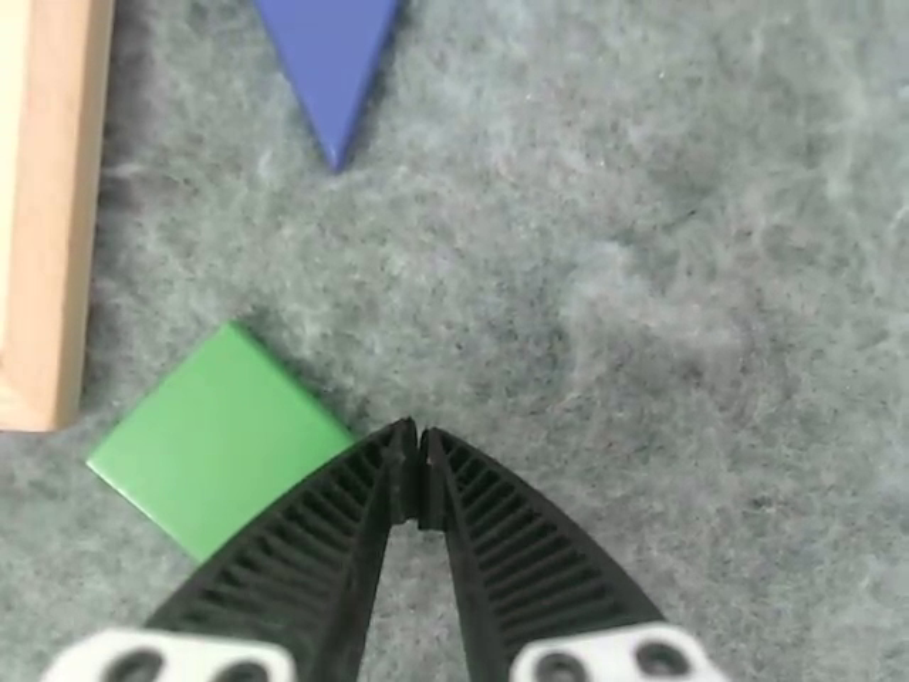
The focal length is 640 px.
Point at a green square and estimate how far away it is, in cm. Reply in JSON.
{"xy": [215, 442], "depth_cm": 11.4}
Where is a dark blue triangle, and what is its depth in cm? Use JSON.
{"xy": [330, 49], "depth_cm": 11.6}
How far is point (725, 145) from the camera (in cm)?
13.3
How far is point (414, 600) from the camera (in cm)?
13.1
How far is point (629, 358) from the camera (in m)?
0.133
